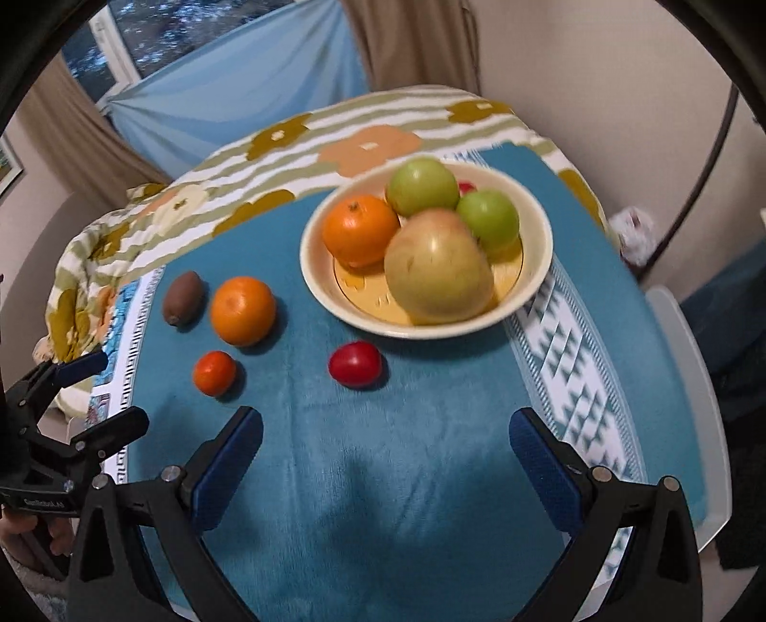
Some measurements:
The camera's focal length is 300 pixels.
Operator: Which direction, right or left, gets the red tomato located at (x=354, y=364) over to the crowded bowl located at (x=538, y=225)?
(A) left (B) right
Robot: B
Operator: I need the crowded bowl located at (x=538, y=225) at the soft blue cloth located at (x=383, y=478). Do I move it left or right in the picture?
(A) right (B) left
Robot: B
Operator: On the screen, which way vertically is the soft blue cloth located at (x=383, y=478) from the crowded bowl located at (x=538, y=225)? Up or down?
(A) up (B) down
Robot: B
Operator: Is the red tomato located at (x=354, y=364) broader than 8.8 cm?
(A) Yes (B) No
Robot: B
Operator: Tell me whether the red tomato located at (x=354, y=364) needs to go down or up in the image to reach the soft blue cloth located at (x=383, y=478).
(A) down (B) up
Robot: A
